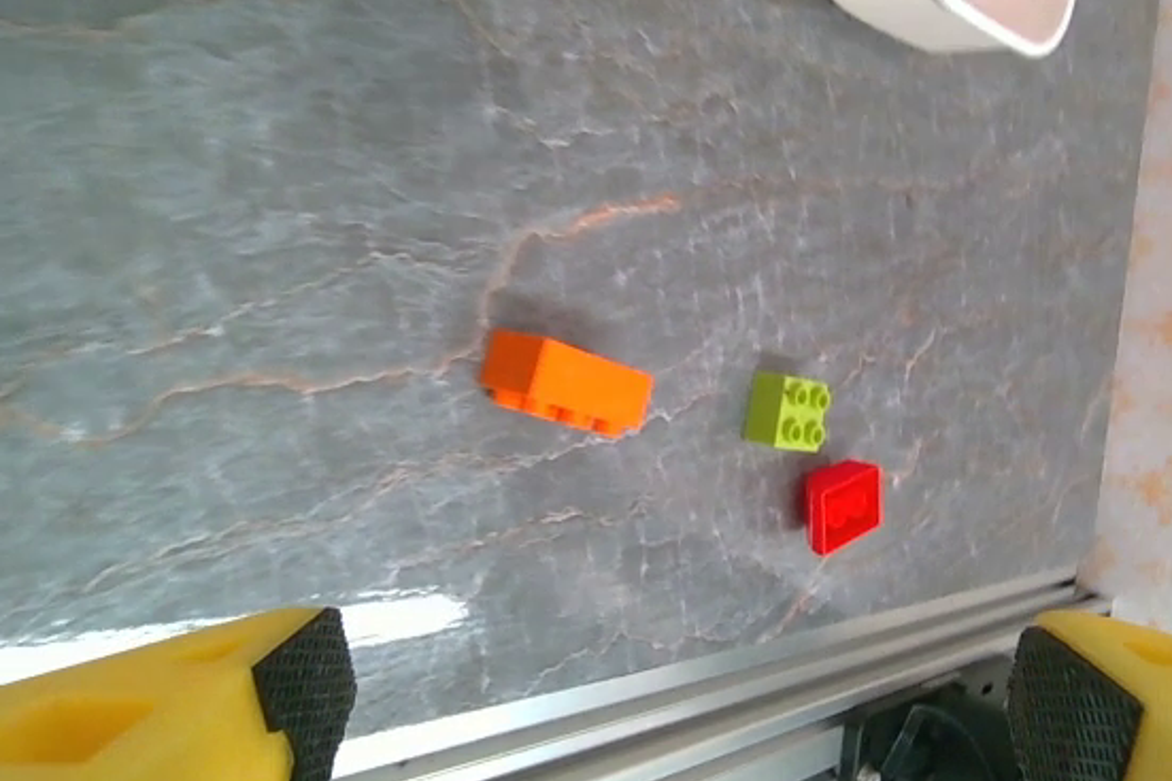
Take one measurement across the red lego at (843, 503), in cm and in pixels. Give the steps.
Physical span: about 3.7 cm
Edges: (840, 463), (846, 542)
Span in pixels = sqrt((846 - 840)^2 + (542 - 463)^2) = 79 px
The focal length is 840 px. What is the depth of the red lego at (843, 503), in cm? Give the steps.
Distance from the camera = focal length * physical span / span in pixels = 840 * 3.7 / 79 = 39.3 cm
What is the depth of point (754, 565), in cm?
38.8
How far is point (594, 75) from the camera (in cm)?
30.1
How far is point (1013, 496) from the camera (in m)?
0.580
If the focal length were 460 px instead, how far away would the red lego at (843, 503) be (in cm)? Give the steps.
Distance from the camera = focal length * physical span / span in pixels = 460 * 3.7 / 79 = 21.5 cm
